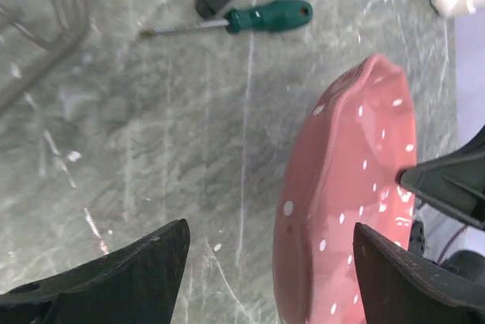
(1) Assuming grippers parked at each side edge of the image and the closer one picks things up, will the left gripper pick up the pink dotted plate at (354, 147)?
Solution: No
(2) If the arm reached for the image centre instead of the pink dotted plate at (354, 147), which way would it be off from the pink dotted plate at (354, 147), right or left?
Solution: Left
